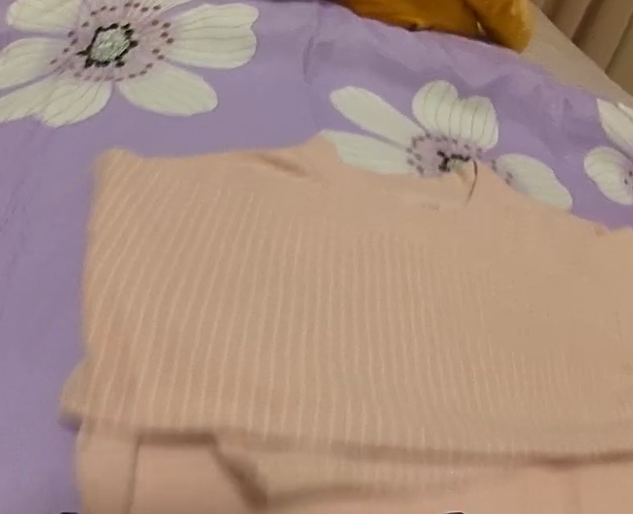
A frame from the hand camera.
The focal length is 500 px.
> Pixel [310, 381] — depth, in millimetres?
183
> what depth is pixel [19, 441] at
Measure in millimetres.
139
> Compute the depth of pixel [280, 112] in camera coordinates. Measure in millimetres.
368
